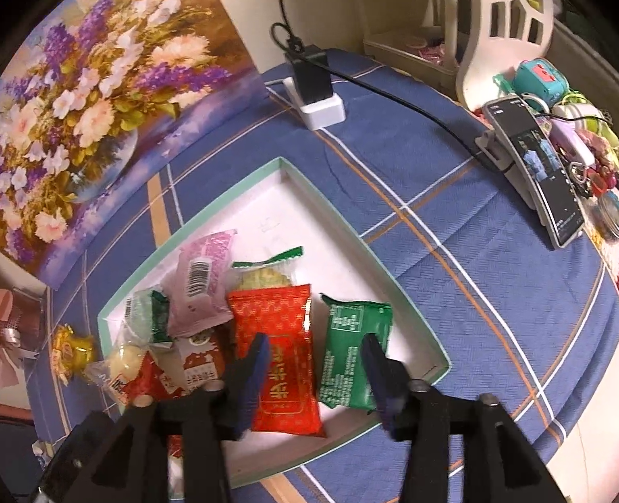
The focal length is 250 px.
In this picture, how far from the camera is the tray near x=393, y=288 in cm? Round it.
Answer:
about 16 cm
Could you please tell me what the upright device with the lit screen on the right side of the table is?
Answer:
It is a smartphone propped up on a stand.
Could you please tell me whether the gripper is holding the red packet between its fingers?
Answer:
No, the gripper's fingers are open and not holding the red packet.
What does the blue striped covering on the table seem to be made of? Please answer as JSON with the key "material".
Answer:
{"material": "fabric"}
